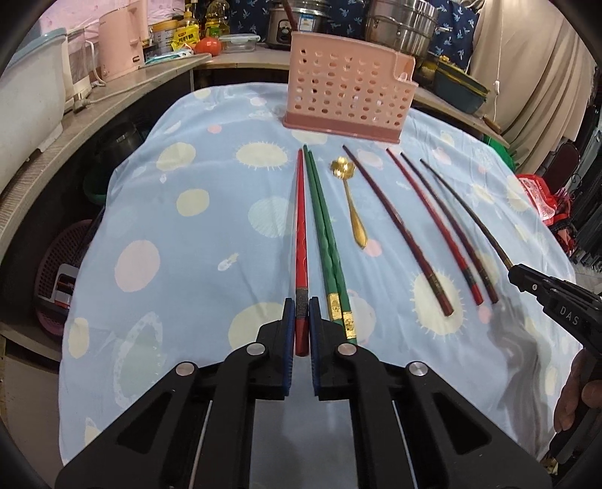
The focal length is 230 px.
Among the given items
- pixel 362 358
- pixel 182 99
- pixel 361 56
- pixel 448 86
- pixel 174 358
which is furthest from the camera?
pixel 448 86

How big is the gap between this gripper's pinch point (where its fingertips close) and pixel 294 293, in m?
0.032

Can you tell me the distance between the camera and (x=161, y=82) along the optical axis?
0.316 metres

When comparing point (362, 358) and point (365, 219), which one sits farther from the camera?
point (365, 219)

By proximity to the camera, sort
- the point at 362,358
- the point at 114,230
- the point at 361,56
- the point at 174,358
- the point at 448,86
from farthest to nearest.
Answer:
the point at 448,86 > the point at 361,56 > the point at 114,230 > the point at 174,358 > the point at 362,358

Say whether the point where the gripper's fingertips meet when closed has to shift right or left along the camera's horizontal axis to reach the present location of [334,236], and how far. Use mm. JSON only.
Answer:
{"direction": "right", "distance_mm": 28}

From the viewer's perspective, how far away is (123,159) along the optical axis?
40.7 centimetres

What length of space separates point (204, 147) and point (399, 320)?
0.276m

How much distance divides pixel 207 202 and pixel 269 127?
16.4 centimetres

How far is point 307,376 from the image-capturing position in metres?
0.128

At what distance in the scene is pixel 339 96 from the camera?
0.265 metres

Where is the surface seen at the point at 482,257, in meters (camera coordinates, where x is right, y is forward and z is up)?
(0.207, 0.205, -0.015)

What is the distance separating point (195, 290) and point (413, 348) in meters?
0.163

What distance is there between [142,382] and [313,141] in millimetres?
312

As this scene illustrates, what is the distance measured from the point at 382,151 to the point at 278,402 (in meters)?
0.314

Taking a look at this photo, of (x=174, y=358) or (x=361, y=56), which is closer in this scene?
(x=174, y=358)

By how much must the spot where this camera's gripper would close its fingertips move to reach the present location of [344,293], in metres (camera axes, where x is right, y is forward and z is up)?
(0.031, 0.034, -0.001)

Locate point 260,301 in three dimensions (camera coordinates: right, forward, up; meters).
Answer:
(-0.029, 0.154, -0.039)

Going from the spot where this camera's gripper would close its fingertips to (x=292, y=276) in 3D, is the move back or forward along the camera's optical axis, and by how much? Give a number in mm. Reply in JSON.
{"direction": "forward", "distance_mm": 38}

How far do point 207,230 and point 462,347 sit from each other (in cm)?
23.6

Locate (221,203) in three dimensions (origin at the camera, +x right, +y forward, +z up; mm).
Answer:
(-73, 201, 37)

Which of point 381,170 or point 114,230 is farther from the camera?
point 381,170

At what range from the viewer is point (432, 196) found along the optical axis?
25.1cm

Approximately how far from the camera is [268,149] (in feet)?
0.853

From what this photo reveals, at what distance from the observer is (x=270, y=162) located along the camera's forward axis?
245 mm

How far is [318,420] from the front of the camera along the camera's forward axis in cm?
11.1

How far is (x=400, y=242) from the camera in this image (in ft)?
0.659
